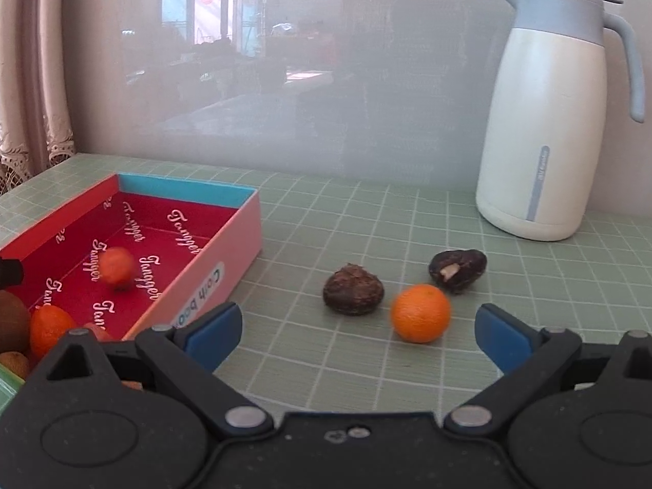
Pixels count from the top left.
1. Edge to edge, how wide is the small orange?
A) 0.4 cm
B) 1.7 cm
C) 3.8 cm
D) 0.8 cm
C) 3.8 cm
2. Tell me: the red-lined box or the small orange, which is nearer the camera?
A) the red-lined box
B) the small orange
B) the small orange
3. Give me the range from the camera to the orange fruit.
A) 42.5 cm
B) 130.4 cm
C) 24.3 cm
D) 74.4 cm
C) 24.3 cm
